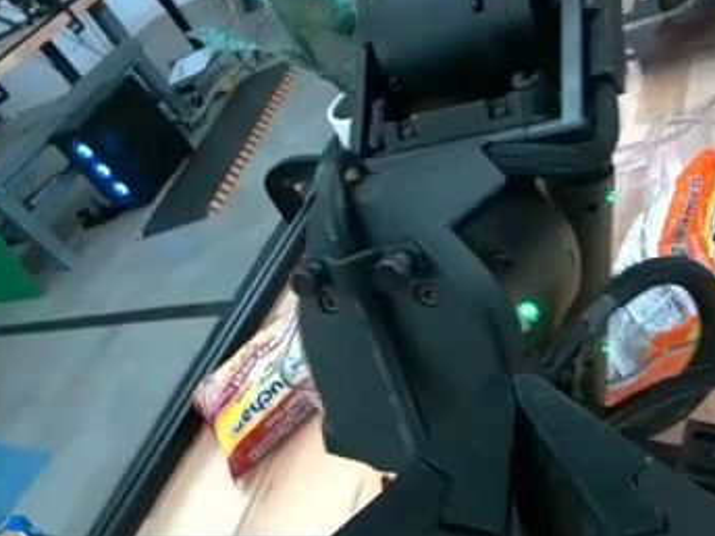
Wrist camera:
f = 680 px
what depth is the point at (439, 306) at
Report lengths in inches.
I'd say 6.5 inches.
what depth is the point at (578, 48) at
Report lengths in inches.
I'd say 6.8 inches.
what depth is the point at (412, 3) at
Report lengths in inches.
I'd say 7.5 inches.
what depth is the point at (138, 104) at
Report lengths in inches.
I'd say 158.4 inches.
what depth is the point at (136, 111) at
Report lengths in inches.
I'd say 157.6 inches.
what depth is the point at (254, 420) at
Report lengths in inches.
I'd say 20.7 inches.
